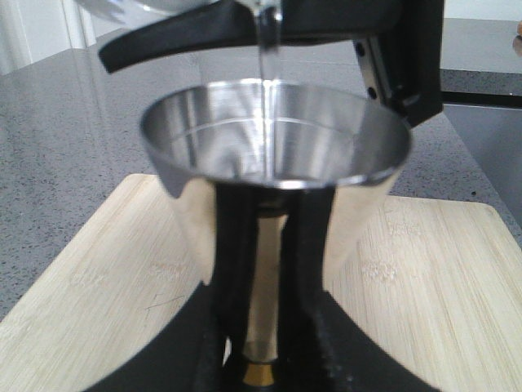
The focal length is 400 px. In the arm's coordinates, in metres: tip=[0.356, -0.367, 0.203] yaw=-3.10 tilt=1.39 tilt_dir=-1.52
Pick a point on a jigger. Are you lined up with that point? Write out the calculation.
Jigger: at (269, 236)
Where the gripper would land if it went straight down: (260, 294)
Error right in the image ~ 0.003 m
Error up in the image ~ -0.034 m, ignoring height (the point only appears above the landing spot because of the viewpoint)
Image right, in the arm's axes = (cos(yaw), sin(yaw)) = (cos(-3.10), sin(-3.10)) = (-0.999, -0.042)
Image up, in the arm's axes = (-sin(yaw), cos(yaw)) = (0.042, -0.999)
Move = error right * image right + error up * image up = 0.003 * (-0.999, -0.042) + (-0.034) * (0.042, -0.999) = (-0.004, 0.034) m
New position = tip + move = (0.356, -0.367) + (-0.004, 0.034) = (0.352, -0.333) m
Length of the move = sqrt((-0.004)**2 + 0.034**2) = 0.034 m
Lined up (within 0.02 m)? 0.034 >= 0.02, so no
